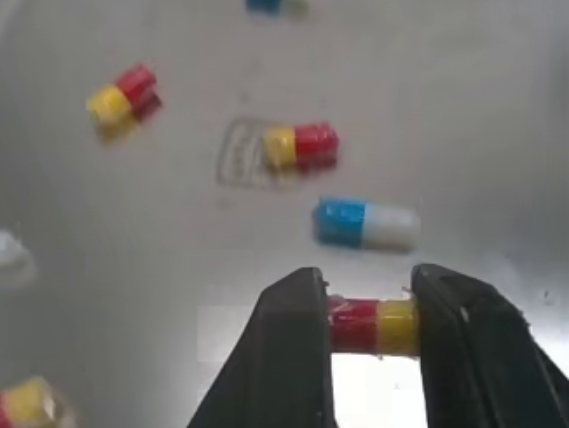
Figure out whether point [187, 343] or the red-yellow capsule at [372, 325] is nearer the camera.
red-yellow capsule at [372, 325]
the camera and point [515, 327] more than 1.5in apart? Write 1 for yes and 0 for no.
1
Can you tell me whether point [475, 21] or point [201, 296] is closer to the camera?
point [201, 296]
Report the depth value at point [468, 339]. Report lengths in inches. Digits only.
2.9
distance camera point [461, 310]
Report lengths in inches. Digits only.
3.2
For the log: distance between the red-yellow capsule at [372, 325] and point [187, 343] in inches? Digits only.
1.9
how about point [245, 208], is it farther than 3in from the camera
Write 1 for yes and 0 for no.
1
